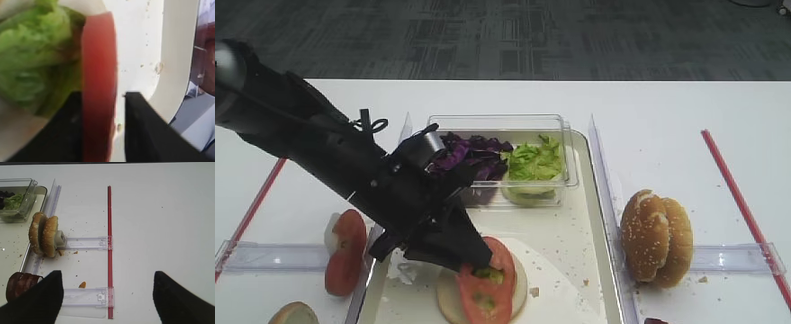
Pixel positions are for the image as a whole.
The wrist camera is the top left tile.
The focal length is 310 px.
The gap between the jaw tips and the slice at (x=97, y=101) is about 2.1cm.
